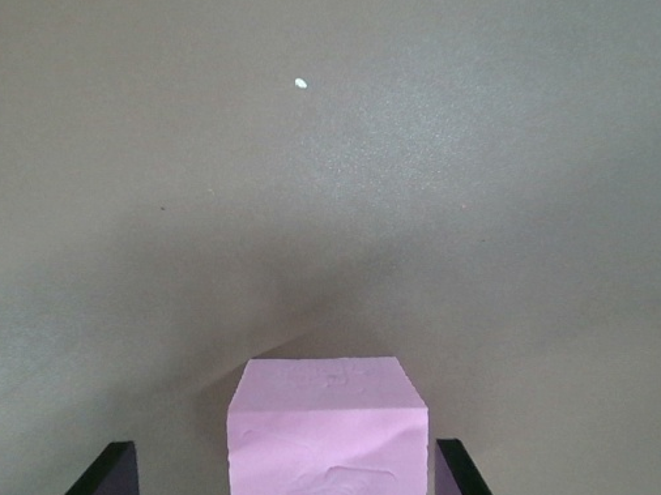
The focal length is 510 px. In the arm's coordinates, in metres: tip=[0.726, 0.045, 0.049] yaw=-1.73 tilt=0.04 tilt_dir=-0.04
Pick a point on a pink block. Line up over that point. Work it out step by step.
Pink block: at (328, 465)
Where the gripper would land: (285, 448)
Offset right in the picture ~ 0.014 m
Offset up in the picture ~ -0.003 m
Picture right, in the arm's axes = (cos(yaw), sin(yaw)) = (cos(-1.73), sin(-1.73)) = (-0.159, -0.987)
Picture up, in the arm's axes = (-sin(yaw), cos(yaw)) = (0.987, -0.159)
Move = offset right * picture right + offset up * picture up = 0.014 * (-0.159, -0.987) + (-0.003) * (0.987, -0.159) = (-0.005, -0.013) m
New position = tip + move = (0.726, 0.045) + (-0.005, -0.013) = (0.721, 0.032) m
Distance to move = sqrt((-0.005)**2 + (-0.013)**2) = 0.014 m
Lined up before the move (within 0.02 m)? 0.014 < 0.02, so yes
